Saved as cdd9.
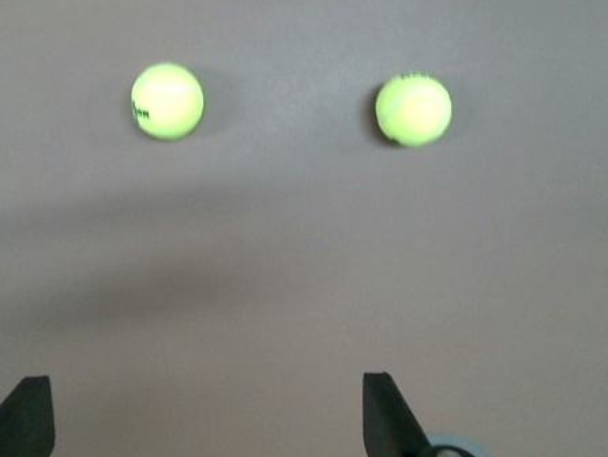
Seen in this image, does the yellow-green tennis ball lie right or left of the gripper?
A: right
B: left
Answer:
B
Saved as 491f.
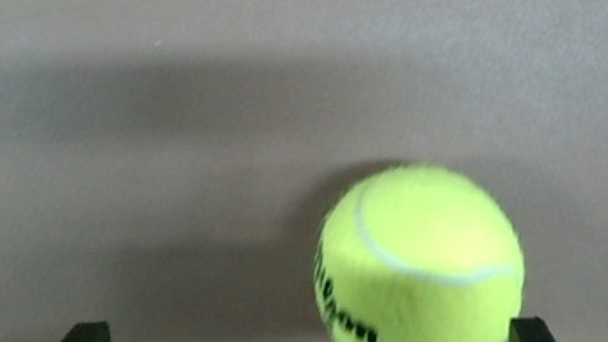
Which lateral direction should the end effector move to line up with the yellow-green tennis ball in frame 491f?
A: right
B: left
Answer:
A
